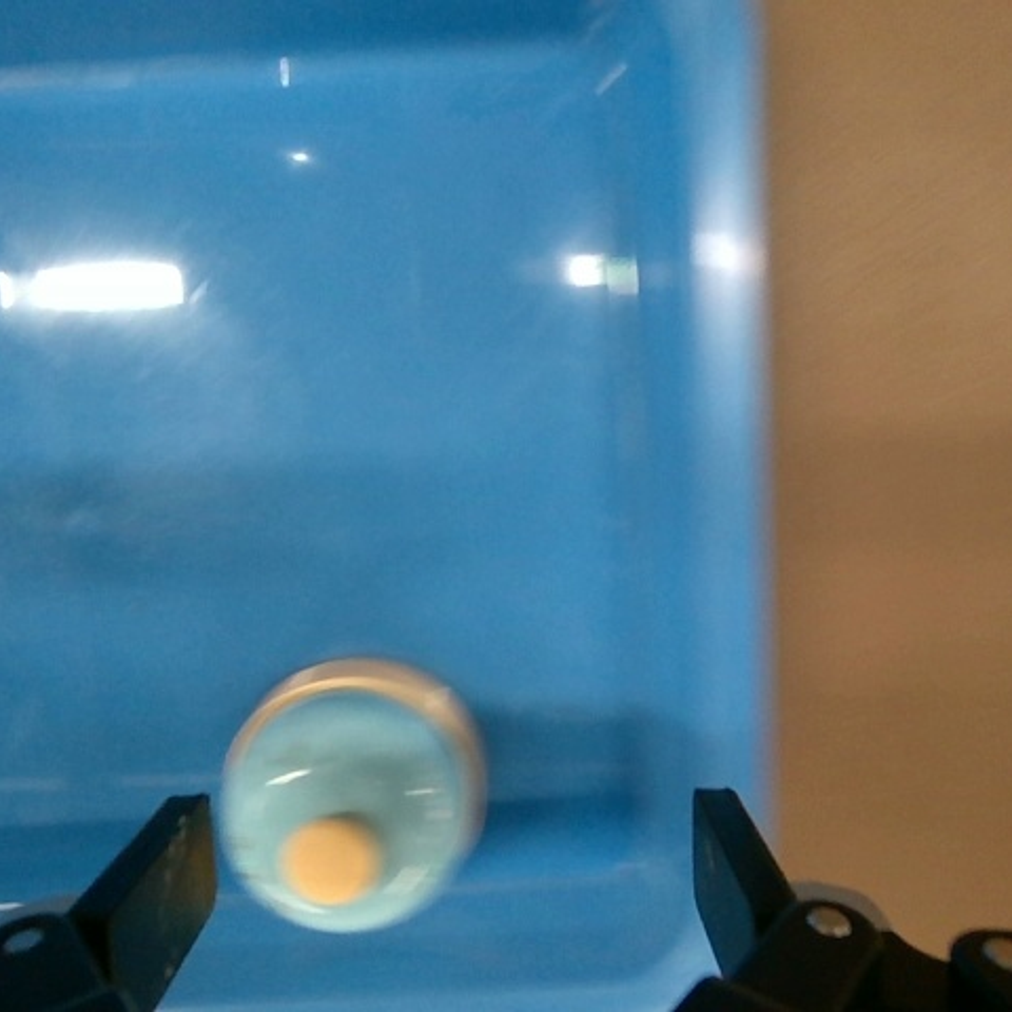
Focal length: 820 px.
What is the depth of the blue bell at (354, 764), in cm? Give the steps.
Actual size ≈ 6.4 cm
Edge pixels: (354, 658), (354, 932)
Size in the image = 932 - 658 = 274 px
Depth = focal length × actual size / size in the image = 820 × 6.4 / 274 = 19.2 cm
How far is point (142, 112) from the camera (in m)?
0.194
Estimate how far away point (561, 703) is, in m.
0.217
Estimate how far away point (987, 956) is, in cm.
9.5
